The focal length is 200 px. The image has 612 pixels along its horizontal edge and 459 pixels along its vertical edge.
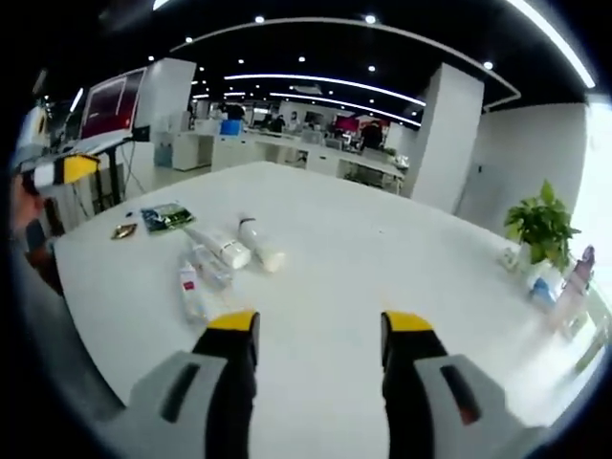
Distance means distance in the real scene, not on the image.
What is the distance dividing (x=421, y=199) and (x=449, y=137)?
945 millimetres

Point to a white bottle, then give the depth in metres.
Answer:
(258,245), 0.319 metres

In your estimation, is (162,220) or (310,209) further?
(310,209)

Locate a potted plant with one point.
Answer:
(543, 225)

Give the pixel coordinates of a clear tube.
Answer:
[207,267]

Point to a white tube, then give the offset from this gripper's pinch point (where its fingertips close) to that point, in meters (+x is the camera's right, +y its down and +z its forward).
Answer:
[220, 249], offset (-0.168, -0.015, 0.171)

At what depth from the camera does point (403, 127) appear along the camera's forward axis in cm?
476.9

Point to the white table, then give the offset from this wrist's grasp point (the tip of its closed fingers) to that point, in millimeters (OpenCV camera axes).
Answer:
(382, 258), offset (136, 20, 296)

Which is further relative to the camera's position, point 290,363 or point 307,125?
point 307,125

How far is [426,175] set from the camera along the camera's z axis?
2274mm

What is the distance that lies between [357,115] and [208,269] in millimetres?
5784

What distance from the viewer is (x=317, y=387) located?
0.524 feet

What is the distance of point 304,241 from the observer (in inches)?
16.79

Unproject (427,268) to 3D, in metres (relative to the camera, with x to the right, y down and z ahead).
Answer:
(0.266, 0.105, 0.419)

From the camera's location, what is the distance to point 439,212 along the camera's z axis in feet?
3.086

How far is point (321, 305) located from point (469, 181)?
3.523m

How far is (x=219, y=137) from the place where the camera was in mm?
2611

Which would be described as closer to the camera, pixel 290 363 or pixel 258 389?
pixel 258 389

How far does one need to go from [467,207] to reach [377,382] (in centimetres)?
342.8

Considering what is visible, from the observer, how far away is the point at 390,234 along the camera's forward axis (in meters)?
0.547

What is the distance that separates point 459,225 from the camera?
0.841m

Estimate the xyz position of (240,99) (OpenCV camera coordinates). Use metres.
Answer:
(-2.388, -3.920, 5.100)

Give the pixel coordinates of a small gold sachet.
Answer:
[122, 230]
